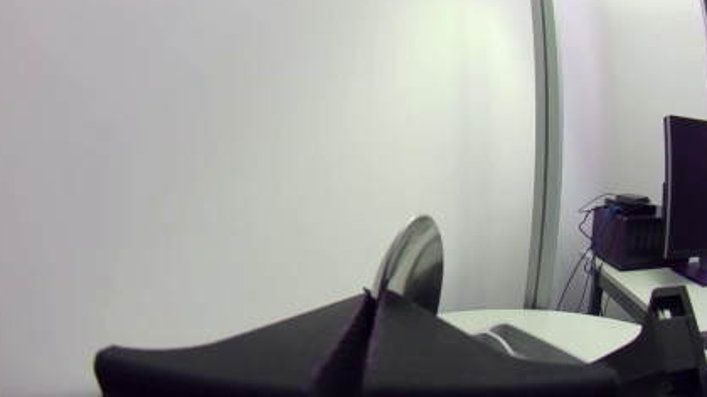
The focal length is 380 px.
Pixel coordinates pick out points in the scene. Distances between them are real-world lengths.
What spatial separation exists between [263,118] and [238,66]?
0.369 ft

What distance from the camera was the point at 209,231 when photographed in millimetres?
670

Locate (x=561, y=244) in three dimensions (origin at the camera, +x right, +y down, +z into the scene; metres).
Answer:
(0.858, 0.194, 1.408)

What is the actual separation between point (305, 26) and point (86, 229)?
571 millimetres

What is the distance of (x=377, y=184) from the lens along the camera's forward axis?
0.88 metres

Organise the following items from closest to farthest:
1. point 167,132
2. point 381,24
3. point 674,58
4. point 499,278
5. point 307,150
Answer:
1. point 167,132
2. point 307,150
3. point 381,24
4. point 499,278
5. point 674,58

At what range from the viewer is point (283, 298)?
76.9 centimetres

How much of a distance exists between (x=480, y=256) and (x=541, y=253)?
0.25 meters

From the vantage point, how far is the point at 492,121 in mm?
1092

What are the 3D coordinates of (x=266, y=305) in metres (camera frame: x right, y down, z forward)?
(-0.180, 0.218, 0.749)

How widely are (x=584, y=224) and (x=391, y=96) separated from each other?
1.14 meters

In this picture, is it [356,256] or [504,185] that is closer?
[356,256]

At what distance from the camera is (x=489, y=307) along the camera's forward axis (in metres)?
1.19

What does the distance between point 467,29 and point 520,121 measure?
384mm

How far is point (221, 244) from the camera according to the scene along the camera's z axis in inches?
27.01

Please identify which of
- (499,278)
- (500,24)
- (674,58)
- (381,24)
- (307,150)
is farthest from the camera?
(674,58)

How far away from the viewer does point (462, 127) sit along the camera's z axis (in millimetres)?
1019

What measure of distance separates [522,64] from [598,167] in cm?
84.2

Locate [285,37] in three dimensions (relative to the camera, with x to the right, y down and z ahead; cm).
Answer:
(-14.1, -31.9, 70.7)

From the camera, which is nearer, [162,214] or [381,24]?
[162,214]

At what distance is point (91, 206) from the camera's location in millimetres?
541

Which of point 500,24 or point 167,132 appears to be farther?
point 500,24

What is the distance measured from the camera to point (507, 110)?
113.2cm
